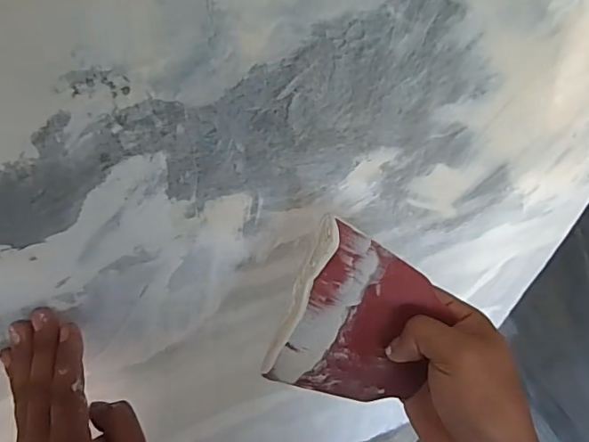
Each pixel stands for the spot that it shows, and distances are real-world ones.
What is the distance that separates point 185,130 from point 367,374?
8.00 inches

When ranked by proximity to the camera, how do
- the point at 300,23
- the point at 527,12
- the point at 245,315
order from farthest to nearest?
the point at 245,315
the point at 527,12
the point at 300,23

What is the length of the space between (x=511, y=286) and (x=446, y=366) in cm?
48.1

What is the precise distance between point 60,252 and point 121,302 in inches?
2.95

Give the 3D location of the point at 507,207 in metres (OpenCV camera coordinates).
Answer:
(0.224, -0.015, 0.526)

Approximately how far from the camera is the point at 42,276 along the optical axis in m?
0.32

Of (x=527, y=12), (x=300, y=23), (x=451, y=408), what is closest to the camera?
(x=300, y=23)

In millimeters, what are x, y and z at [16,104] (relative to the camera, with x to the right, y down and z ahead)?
(-129, -54, 232)

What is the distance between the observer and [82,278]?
1.100ft

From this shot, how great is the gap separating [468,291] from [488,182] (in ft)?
0.74

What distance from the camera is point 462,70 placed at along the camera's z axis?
34.7cm

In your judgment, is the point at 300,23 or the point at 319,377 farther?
the point at 319,377

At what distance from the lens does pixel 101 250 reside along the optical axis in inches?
12.75

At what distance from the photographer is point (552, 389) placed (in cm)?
121.7

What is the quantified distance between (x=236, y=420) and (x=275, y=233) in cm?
38.8

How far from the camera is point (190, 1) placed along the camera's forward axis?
23.4 cm

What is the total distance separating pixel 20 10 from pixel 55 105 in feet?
0.16

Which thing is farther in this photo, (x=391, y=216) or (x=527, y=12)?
(x=391, y=216)

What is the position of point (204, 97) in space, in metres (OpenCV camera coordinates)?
(-0.050, -0.068, 0.276)

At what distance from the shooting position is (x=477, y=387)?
28.5 cm

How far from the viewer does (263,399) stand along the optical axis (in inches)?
26.67

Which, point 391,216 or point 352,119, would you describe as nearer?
point 352,119

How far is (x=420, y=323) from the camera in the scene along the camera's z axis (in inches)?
12.30
